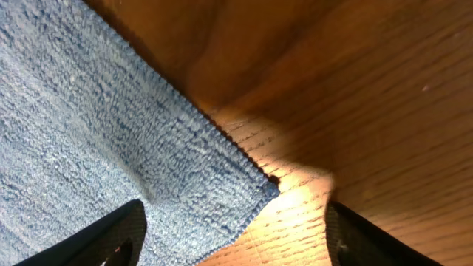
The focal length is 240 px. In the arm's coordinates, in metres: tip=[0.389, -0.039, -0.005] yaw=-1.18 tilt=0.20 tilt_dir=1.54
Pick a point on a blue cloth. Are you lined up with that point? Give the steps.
Blue cloth: pixel (109, 142)
Where the gripper would land: (237, 206)
Offset right in the image ≈ -0.057 m
Offset up in the image ≈ 0.025 m
Image right, in the arm's axes = (cos(yaw), sin(yaw)) = (cos(-1.18), sin(-1.18)) = (0.381, -0.925)
Image up, in the arm's axes = (-sin(yaw), cos(yaw)) = (0.925, 0.381)
Move = offset right × image right + offset up × image up = -0.057 × (0.381, -0.925) + 0.025 × (0.925, 0.381) = (0.001, 0.062) m
New position = tip + move = (0.389, -0.039) + (0.001, 0.062) = (0.390, 0.023) m
Length of the move = √(0.001² + 0.062²) = 0.062 m
Lined up (within 0.02 m)? 0.062 ≥ 0.02, so no
